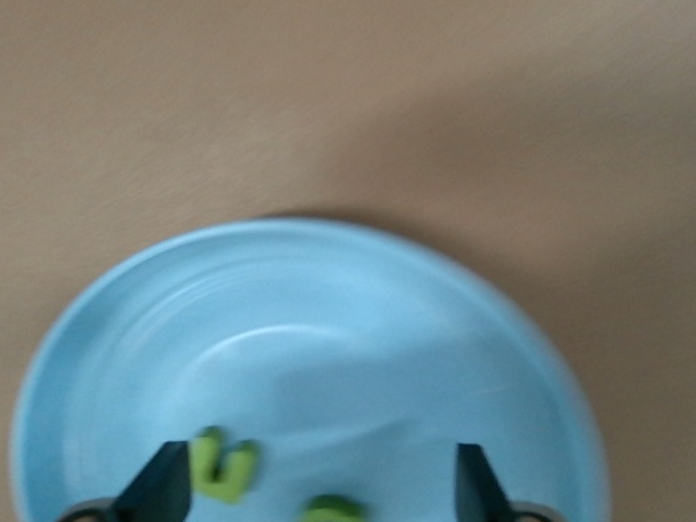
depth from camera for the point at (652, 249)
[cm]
It's about 16.8 cm away.
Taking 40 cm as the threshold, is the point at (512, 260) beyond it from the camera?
No
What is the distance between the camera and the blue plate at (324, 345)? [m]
Depth: 0.181 m.
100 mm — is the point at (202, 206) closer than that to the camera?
No
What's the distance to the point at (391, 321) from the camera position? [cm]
Roughly 17.5 cm.
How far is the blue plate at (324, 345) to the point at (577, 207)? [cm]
The distance is about 9.7 cm.
